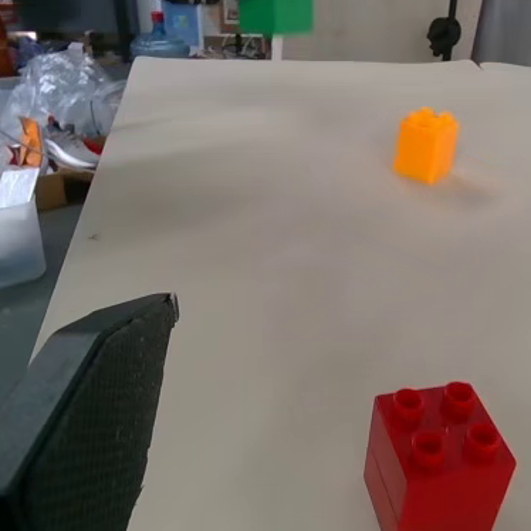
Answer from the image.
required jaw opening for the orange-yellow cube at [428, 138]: 4.0 centimetres
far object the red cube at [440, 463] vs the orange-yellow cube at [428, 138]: The orange-yellow cube
